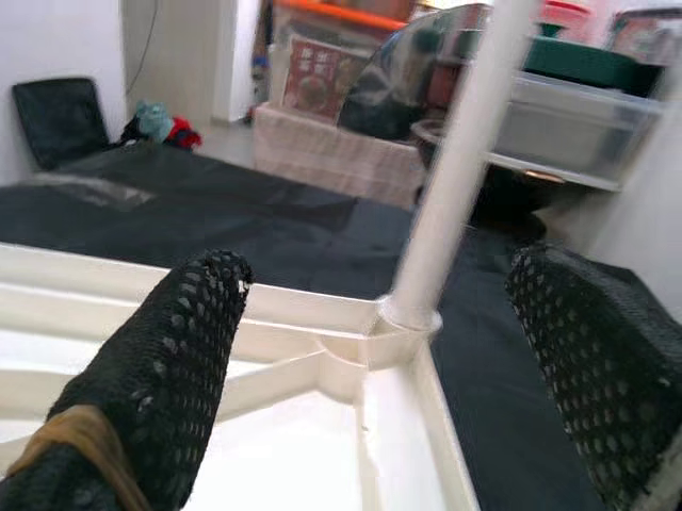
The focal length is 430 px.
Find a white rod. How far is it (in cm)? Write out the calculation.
Pixel: (476, 116)
Opposite edges: (439, 153), (484, 167)
Size in the image = sqrt((484 - 439)^2 + (167 - 153)^2) = 47 px
Actual size: about 3.1 cm
Distance = focal length * actual size / size in the image = 430 * 3.1 / 47 = 28.4 cm
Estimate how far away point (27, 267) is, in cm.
31.9
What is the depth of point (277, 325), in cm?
31.4
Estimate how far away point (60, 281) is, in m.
0.319
